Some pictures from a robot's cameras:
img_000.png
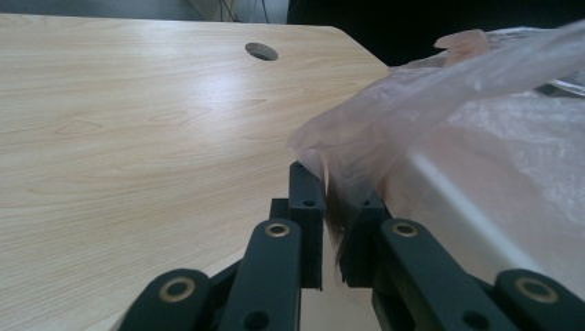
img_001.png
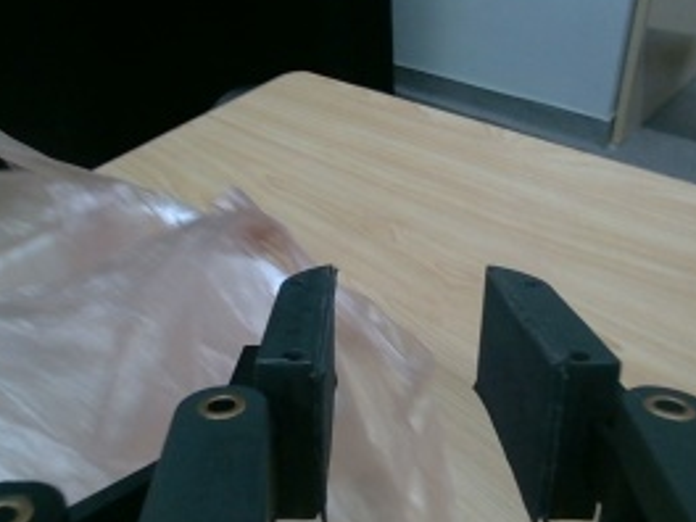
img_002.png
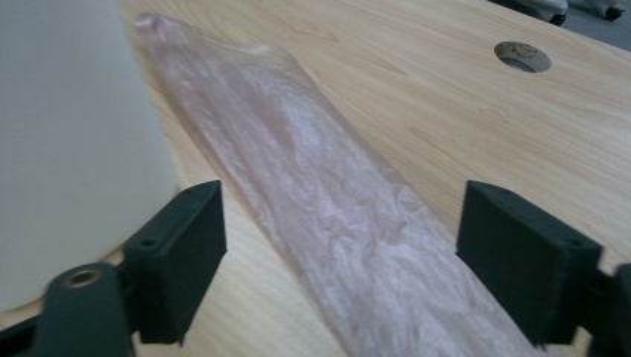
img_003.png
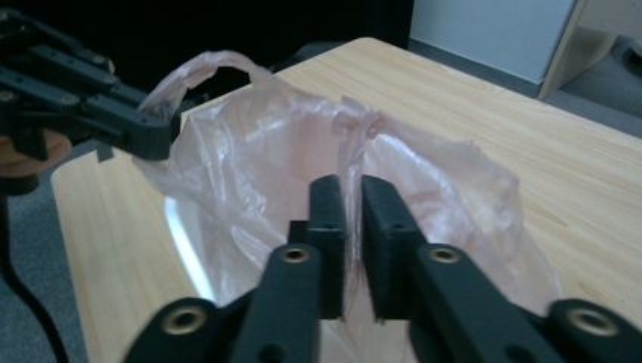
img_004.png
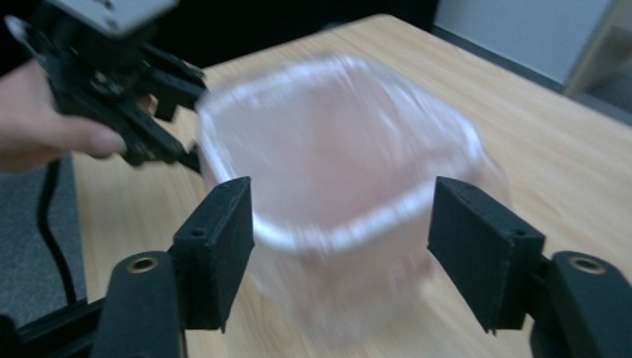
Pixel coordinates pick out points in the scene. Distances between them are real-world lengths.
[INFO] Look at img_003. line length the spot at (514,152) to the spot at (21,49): 45 cm
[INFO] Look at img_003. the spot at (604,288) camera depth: 27 cm
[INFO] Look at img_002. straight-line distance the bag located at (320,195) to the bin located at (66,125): 12 cm
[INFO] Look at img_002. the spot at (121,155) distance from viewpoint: 14 cm
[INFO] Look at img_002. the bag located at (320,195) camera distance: 19 cm
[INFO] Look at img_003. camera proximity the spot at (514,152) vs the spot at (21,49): the spot at (21,49)
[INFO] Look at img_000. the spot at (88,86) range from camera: 27 cm
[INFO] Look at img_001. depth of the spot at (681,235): 39 cm
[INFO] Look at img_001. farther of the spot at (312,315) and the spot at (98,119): the spot at (98,119)
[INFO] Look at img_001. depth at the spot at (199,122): 62 cm
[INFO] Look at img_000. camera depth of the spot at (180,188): 23 cm
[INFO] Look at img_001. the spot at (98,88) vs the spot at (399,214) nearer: the spot at (399,214)
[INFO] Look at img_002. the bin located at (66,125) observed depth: 12 cm
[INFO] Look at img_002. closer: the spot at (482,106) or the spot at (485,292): the spot at (485,292)
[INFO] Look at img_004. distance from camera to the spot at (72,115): 21 cm
